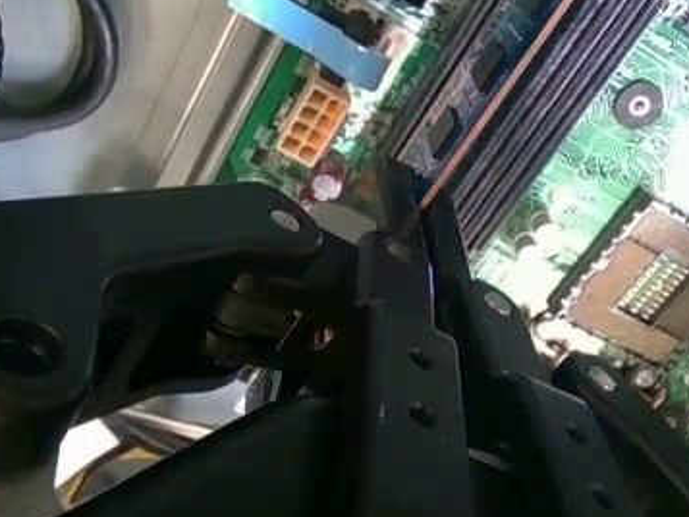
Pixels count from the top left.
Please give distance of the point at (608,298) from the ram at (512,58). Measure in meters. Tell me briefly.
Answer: The point at (608,298) and the ram at (512,58) are 0.076 m apart.
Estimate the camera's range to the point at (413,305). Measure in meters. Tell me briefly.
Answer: Seen from the camera, the point at (413,305) lies at a depth of 0.112 m.
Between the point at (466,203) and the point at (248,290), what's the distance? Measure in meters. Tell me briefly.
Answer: Straight-line distance, the point at (466,203) to the point at (248,290): 0.092 m.
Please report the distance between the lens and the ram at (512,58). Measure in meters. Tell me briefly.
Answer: In this image, the depth of the ram at (512,58) is roughly 0.169 m.
